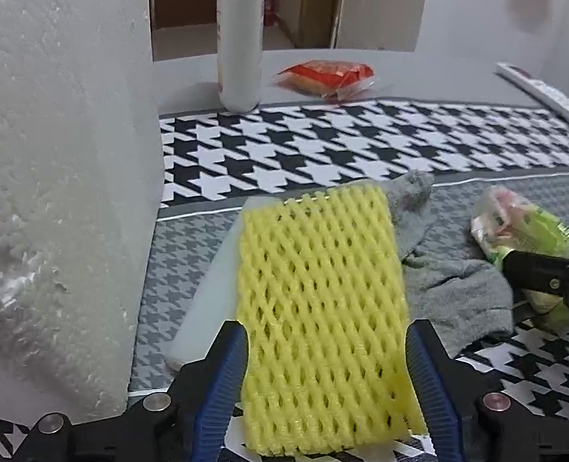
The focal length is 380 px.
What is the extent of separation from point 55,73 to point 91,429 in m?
0.090

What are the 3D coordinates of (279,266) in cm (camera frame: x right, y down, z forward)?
(-0.2, 1.5, 15.8)

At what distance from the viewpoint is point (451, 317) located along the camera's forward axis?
0.157 m

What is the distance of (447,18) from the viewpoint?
3.689 feet

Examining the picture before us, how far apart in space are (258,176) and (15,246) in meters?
0.184

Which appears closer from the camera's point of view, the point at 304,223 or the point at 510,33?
the point at 304,223

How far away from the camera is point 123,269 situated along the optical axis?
0.147 m

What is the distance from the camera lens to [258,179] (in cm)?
24.2

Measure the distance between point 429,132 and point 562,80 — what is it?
1777 millimetres

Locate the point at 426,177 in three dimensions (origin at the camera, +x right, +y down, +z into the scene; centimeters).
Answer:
(8.2, -3.1, 20.7)

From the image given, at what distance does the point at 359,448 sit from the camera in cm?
12.5

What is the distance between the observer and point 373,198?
169 millimetres

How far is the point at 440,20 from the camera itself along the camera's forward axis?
1.130 meters

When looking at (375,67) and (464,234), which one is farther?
(375,67)

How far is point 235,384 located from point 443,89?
1.282 ft

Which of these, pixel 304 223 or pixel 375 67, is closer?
pixel 304 223

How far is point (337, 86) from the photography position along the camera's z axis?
1.025 ft

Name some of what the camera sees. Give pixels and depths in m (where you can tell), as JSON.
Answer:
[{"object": "houndstooth cloth", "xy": [384, 146], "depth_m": 0.277}, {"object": "yellow foam net", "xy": [322, 324]}, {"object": "white foam strip", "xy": [206, 301], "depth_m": 0.162}]
